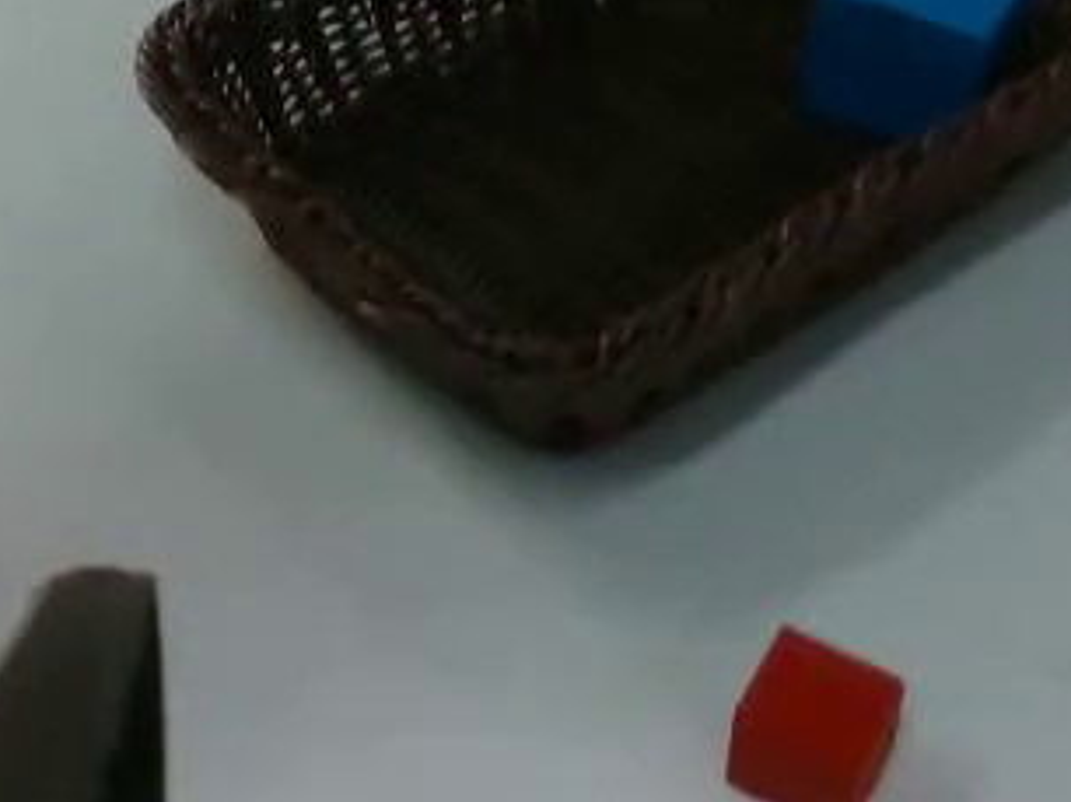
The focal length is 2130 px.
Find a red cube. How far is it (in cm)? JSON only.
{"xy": [813, 733], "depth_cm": 46.1}
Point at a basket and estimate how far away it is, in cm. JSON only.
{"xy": [183, 57], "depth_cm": 60.9}
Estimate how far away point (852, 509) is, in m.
0.546
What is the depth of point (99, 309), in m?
0.621
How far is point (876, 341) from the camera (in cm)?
59.1
